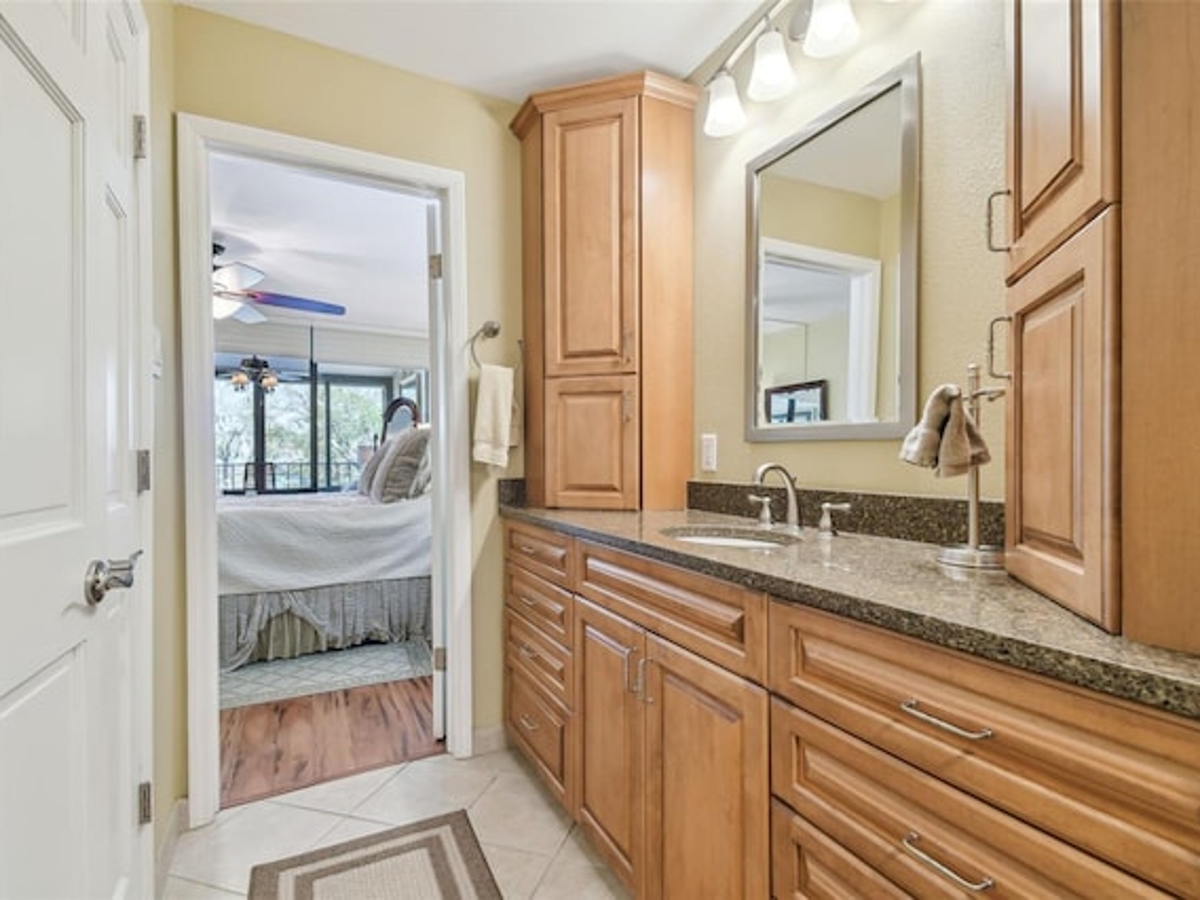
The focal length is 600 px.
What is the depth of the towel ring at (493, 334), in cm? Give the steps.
Opposite edges: (467, 343), (522, 343)
Physical size ≈ 20.9 cm
Size in the image = 522 − 467 = 55 px
Distance from the camera = focal length × physical size ÷ size in the image = 600 × 20.9 ÷ 55 = 228.0 cm
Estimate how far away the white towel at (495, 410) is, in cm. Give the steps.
Opposite edges: (496, 364), (491, 466)
Physical size ≈ 37.8 cm
Size in the image = √((496 − 491)² + (466 − 364)²) = 102 px
Distance from the camera = focal length × physical size ÷ size in the image = 600 × 37.8 ÷ 102 = 222.4 cm
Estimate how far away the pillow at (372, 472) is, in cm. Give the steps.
Opposite edges: (387, 440), (364, 496)
Physical size ≈ 43.1 cm
Size in the image = √((387 − 364)² + (496 − 440)²) = 61 px
Distance from the camera = focal length × physical size ÷ size in the image = 600 × 43.1 ÷ 61 = 423.9 cm
